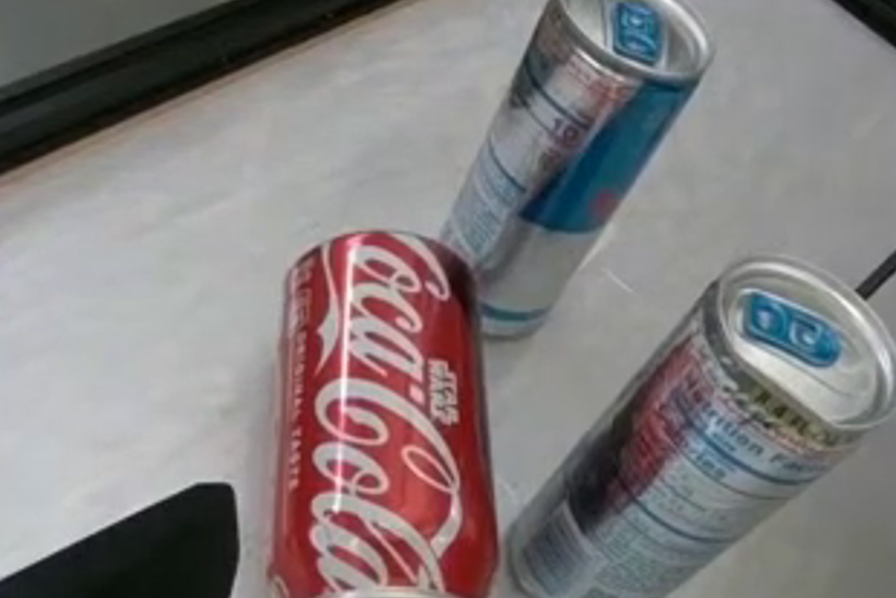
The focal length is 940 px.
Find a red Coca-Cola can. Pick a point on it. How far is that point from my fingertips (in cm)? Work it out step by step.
Where the fingertips would meet: pixel (568, 522), depth ≈ 11.0 cm
Red Coca-Cola can: pixel (388, 533), depth ≈ 23.5 cm
Forward = object depth - fingertip depth = 23.5 - 11.0 = 12.5 cm
Right of the fingertips ≈ -3.4 cm
Down from the fingertips ≈ 2.5 cm
Distance = √(forward² + right² + down²) = √(12.5² + (-3.4)² + 2.5²) = 13.2 cm
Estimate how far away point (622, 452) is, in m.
0.253
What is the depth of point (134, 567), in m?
0.083
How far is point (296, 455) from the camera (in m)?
0.254
